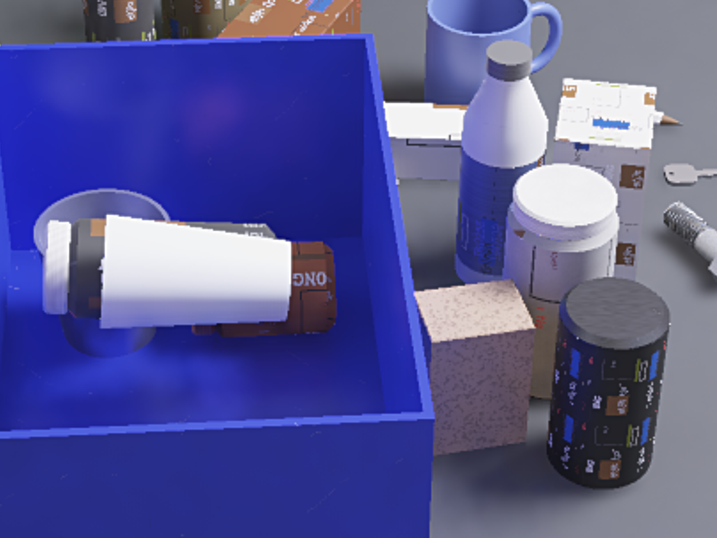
What's the camera depth reading for the point at (389,391), in m? Answer: 1.29
Farther one, the box seen at (476,364) or the point at (183,215)? Answer: point at (183,215)
The key seen at (687,174) or the point at (364,531): which one is nearer the camera? Answer: point at (364,531)
